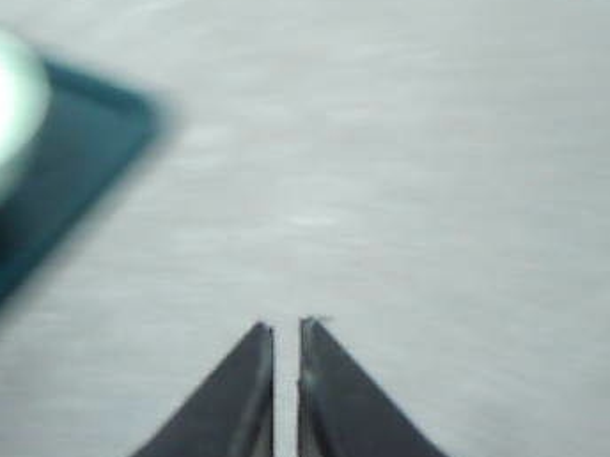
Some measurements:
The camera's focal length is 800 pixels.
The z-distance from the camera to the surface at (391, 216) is 40.3 centimetres.
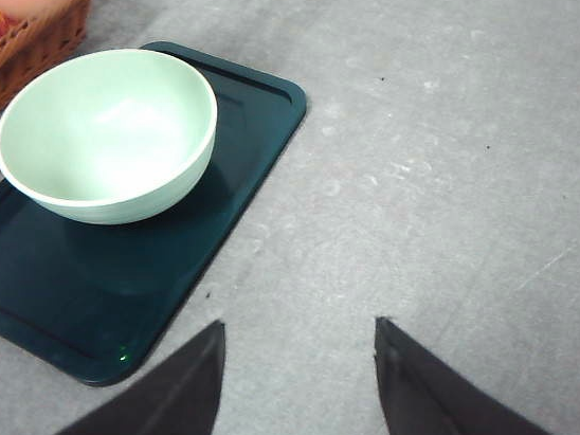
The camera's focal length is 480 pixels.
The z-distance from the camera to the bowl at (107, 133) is 35.2 centimetres.
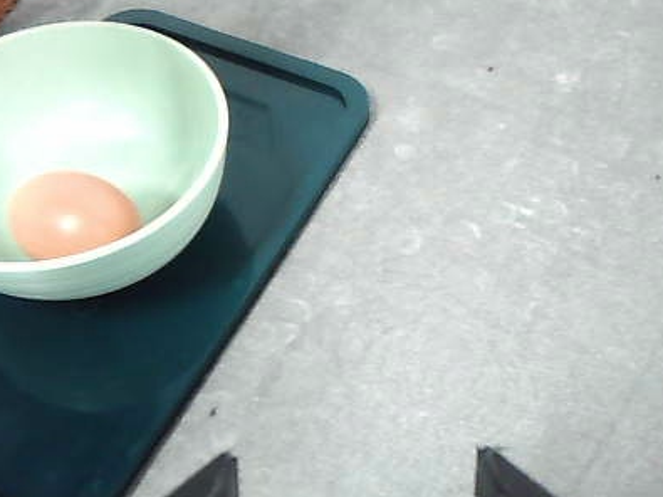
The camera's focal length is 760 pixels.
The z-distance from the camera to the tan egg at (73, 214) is 30.8 centimetres.
